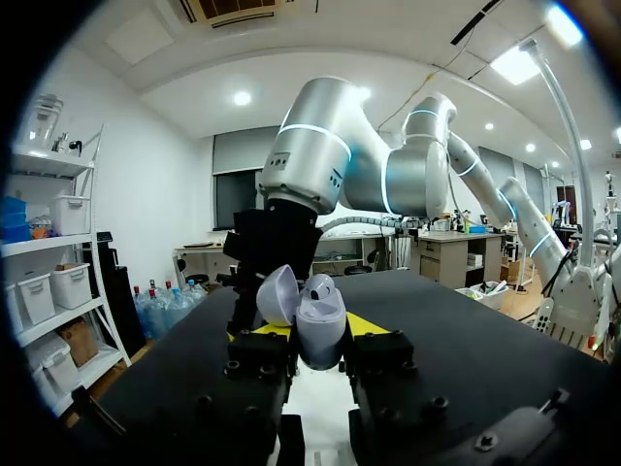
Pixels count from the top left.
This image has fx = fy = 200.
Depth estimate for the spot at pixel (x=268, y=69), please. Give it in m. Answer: ~1.44 m
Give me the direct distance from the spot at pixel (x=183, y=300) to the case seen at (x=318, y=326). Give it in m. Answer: ~1.77 m
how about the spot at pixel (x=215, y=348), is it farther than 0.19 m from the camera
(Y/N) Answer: Y
